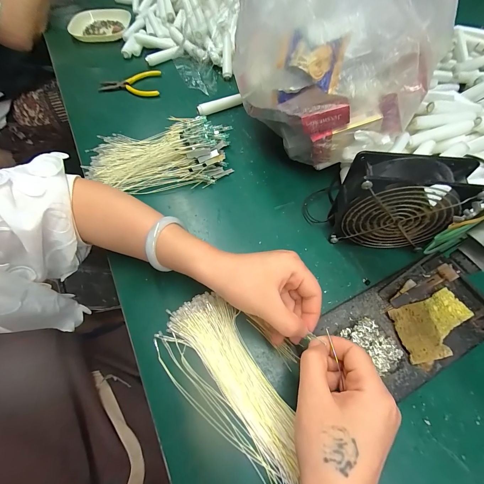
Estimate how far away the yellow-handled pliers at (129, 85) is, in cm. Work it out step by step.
Opposite edges: (99, 90), (158, 90)
Real span across the view ~ 12.0 cm
Span in pixels = 158 - 99 = 59 px
Focal length ~ 260 px
Distance = focal length * real span / span in pixels = 260 * 12.0 / 59 = 52.9 cm
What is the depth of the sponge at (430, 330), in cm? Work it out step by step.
Opposite edges: (401, 341), (473, 312)
Real span across the view ~ 8.1 cm
Span in pixels = sqrt((473 - 401)**2 + (341 - 312)**2) = 78 px
Distance = focal length * real span / span in pixels = 260 * 8.1 / 78 = 27.0 cm
